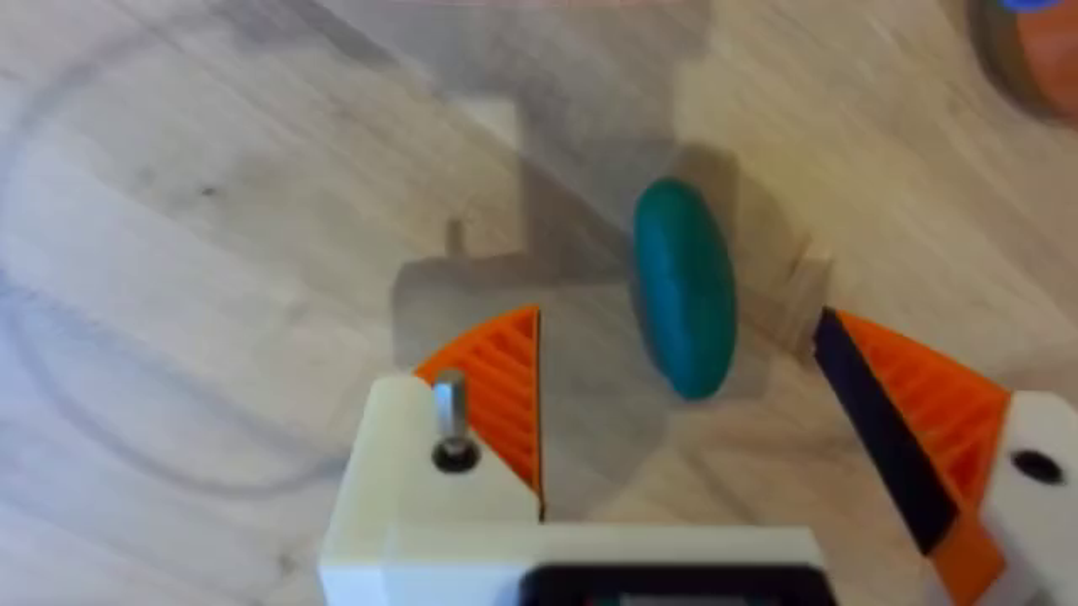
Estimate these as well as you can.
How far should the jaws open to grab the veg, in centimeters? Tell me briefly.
Best guess: 3.4 cm.
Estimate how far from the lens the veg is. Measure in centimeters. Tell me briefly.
Close to 22.5 cm.
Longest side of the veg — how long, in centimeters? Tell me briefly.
It's about 8.7 cm long.
